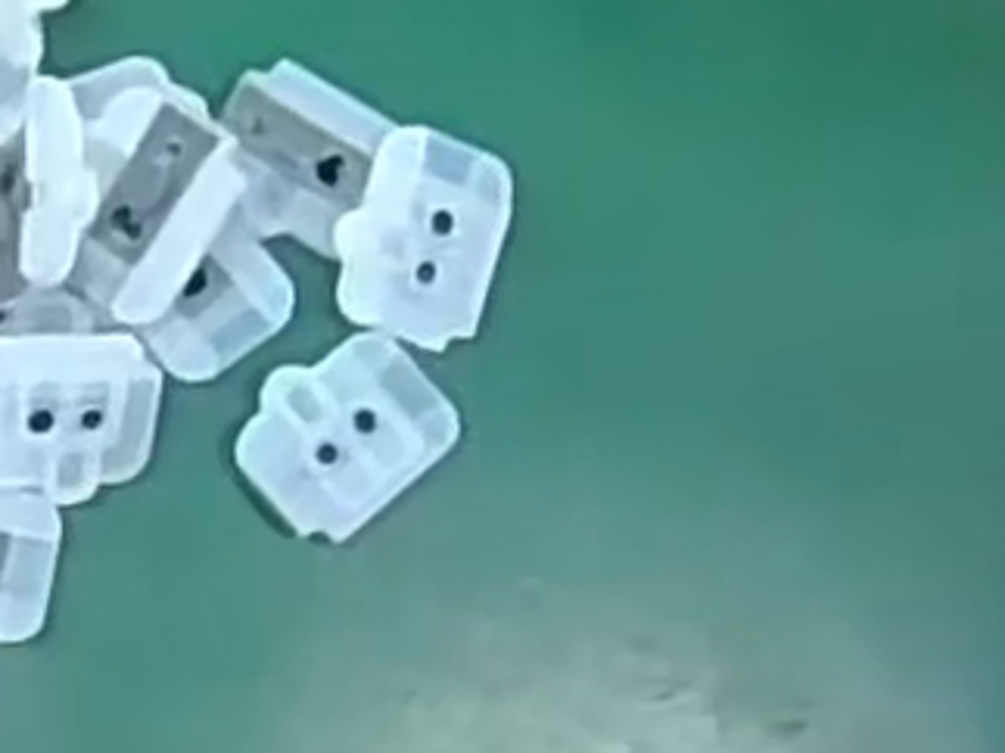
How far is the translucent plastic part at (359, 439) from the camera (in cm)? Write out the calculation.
Edge pixels: (259, 502), (420, 364)
Actual size ≈ 2.2 cm
Size in pixels = √((420 - 259)² + (502 - 364)²) = 212 px
Focal length ≈ 2210 px
Distance = focal length · actual size / size in pixels = 2210 · 2.2 / 212 = 22.9 cm
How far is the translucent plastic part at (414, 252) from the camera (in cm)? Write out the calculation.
Edge pixels: (454, 138), (388, 338)
Actual size ≈ 2.2 cm
Size in pixels = √((454 - 388)² + (338 - 138)²) = 211 px
Distance = focal length · actual size / size in pixels = 2210 · 2.2 / 211 = 23.0 cm
